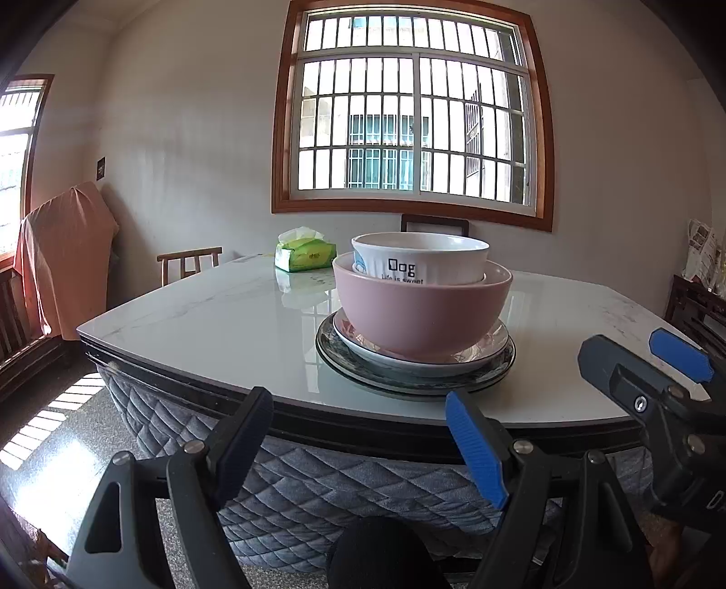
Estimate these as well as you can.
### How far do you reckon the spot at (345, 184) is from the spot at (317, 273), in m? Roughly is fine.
About 1.10 m.

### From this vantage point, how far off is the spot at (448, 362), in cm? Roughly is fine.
About 20 cm.

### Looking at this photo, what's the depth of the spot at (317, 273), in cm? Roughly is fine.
About 62 cm.

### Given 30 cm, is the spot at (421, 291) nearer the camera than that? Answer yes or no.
Yes.

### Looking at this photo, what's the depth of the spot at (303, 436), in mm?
About 222 mm.

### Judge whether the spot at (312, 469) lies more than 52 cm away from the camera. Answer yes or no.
No.

